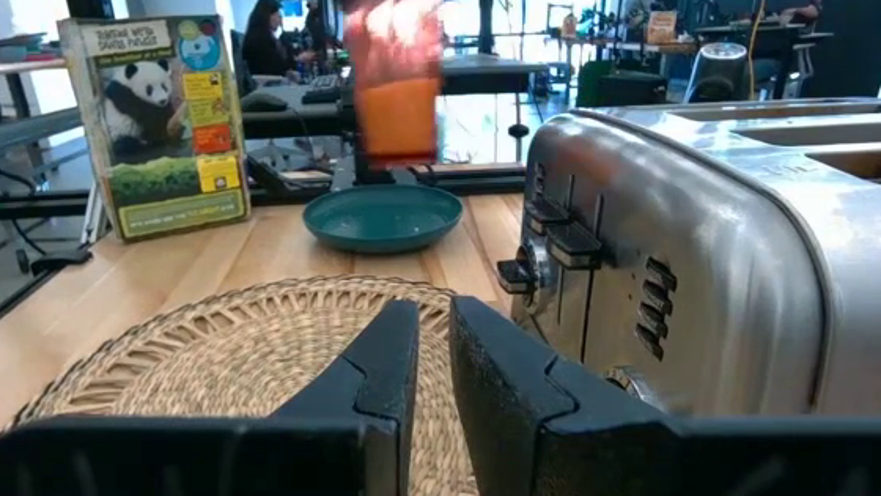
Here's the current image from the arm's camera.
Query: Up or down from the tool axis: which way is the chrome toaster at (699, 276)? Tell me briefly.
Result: Go down.
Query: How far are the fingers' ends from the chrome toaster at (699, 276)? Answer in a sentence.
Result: The chrome toaster at (699, 276) is located 4.9 inches from the end effector's fingertips.
